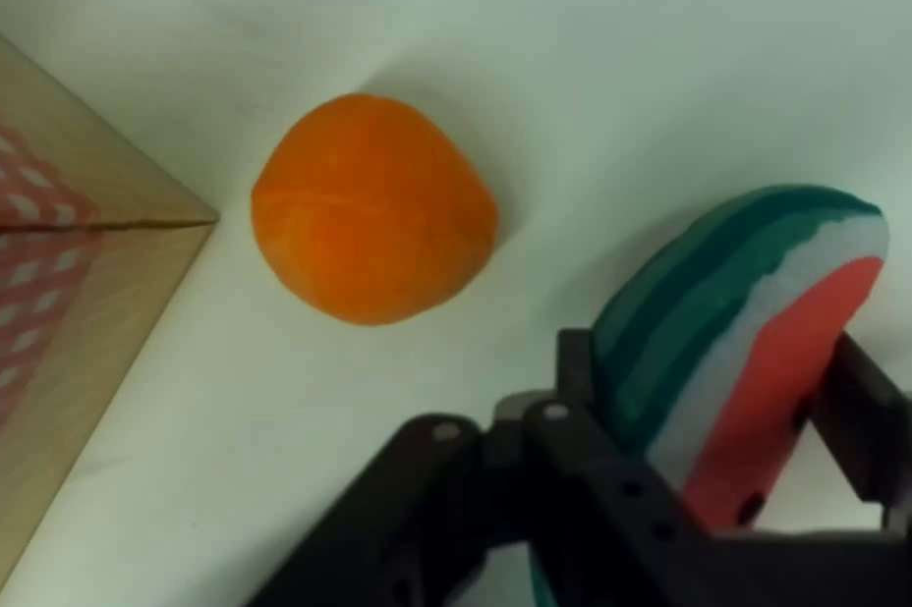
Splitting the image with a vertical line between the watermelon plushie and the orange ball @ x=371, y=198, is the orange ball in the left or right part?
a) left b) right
a)
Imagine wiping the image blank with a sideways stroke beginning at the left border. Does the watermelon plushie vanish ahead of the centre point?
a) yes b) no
b)
